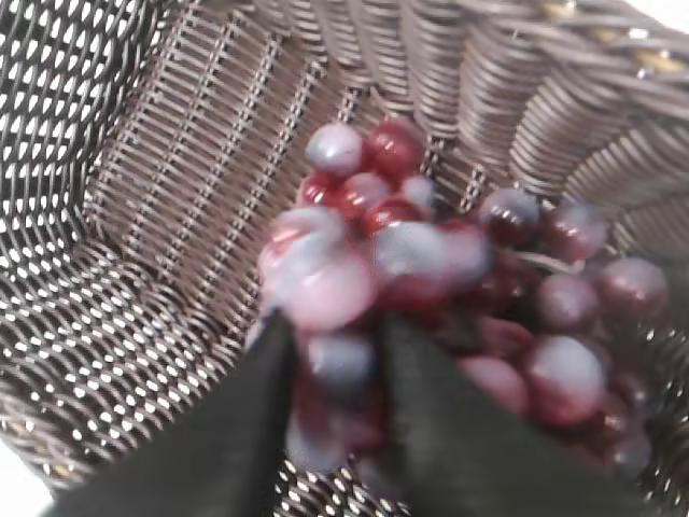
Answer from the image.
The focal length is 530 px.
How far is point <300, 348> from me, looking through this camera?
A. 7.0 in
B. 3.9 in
B.
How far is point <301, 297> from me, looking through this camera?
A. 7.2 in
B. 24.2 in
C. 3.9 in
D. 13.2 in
C.
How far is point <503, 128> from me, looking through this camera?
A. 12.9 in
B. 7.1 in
B.
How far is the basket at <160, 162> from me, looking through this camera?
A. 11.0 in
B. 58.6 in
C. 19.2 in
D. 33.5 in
A.
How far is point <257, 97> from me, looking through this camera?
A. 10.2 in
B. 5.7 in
A.
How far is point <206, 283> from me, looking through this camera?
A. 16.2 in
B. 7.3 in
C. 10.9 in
C.
